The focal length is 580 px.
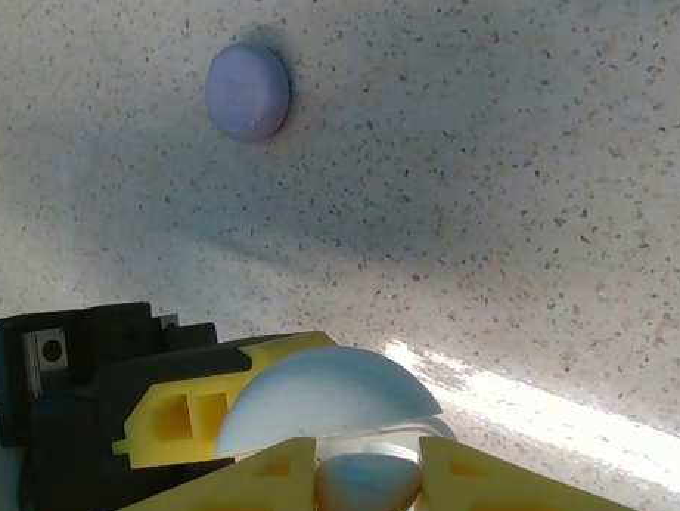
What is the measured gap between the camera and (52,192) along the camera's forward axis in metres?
0.441

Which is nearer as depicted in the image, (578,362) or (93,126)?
(578,362)

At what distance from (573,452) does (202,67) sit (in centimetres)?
27.3

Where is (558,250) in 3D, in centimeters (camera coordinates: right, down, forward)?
(8.8, -0.2, 22.9)

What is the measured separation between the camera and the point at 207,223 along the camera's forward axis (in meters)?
0.346

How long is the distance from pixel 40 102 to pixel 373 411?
42.0 cm

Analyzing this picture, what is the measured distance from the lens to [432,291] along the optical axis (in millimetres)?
265

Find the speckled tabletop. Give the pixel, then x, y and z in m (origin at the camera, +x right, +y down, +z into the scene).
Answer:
[595,115], at (0.096, -0.052, 0.213)

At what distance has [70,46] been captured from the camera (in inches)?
15.69

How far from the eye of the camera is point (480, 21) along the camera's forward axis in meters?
0.232

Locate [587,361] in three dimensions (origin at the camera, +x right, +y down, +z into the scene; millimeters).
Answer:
(100, 43, 229)

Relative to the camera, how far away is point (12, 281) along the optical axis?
502mm

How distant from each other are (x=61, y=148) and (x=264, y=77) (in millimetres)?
221

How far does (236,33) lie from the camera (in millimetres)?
309

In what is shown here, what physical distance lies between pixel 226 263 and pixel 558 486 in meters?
0.288

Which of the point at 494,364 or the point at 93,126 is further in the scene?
the point at 93,126

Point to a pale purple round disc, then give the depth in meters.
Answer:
[248, 92], 0.285 meters

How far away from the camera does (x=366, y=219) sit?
0.280 m

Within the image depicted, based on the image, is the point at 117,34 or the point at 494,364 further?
the point at 117,34
